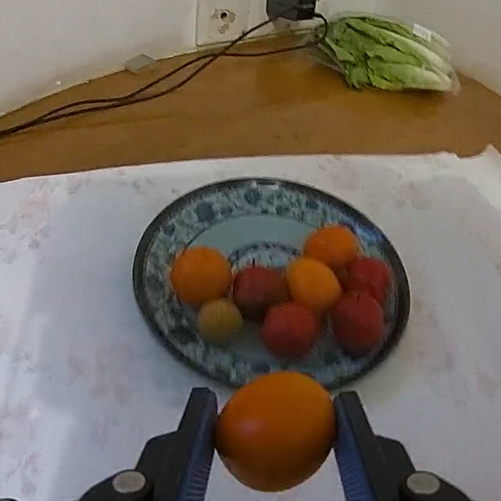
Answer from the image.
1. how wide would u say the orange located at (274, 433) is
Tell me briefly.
Around 3.3 centimeters across.
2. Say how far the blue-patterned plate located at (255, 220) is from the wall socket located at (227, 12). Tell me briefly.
Around 40.1 centimeters, point to point.
